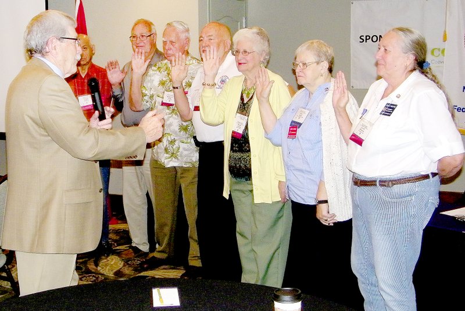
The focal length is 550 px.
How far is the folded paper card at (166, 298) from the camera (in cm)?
173.8
